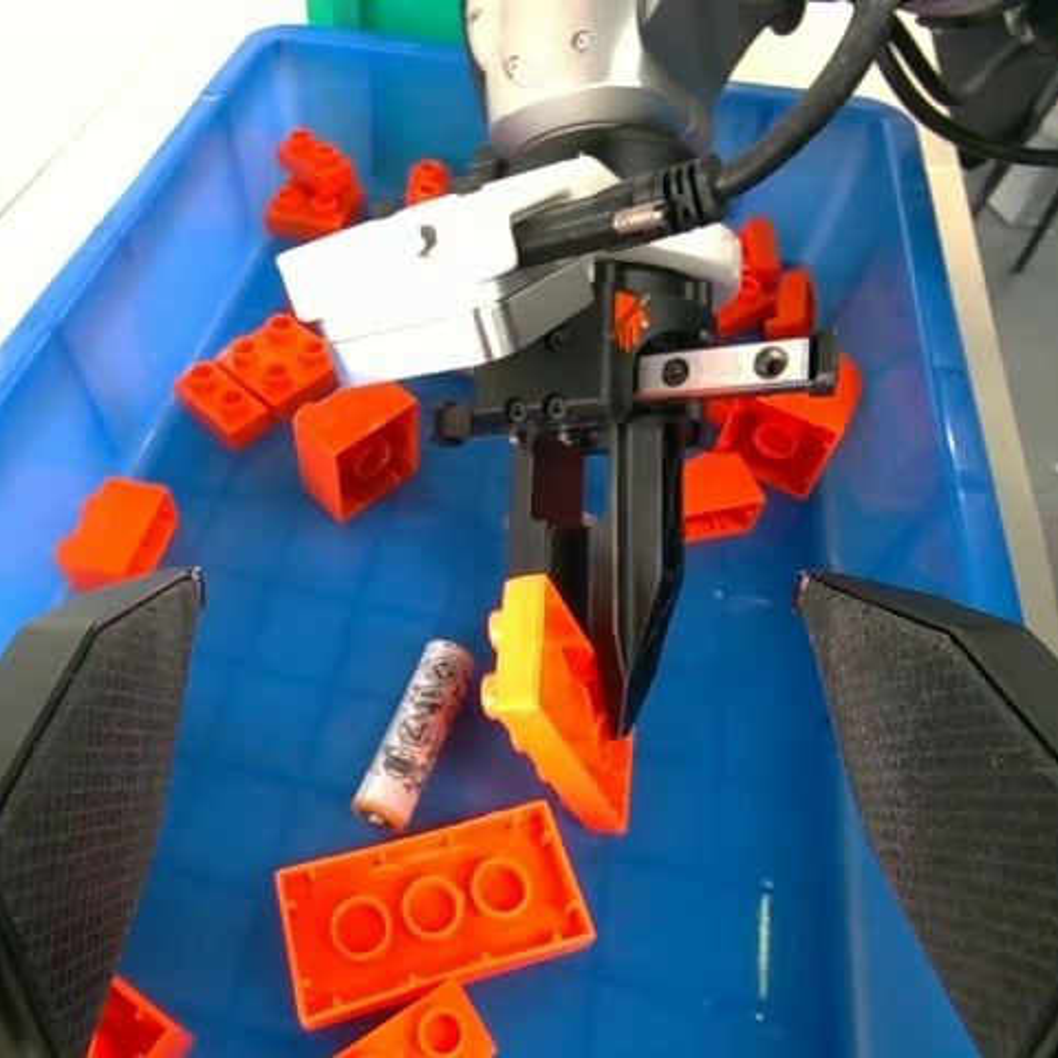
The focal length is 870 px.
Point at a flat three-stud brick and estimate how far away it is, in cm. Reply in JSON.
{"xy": [435, 909], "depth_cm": 16.7}
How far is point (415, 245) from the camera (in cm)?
13.9
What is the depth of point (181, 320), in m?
0.267
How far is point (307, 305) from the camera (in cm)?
14.5
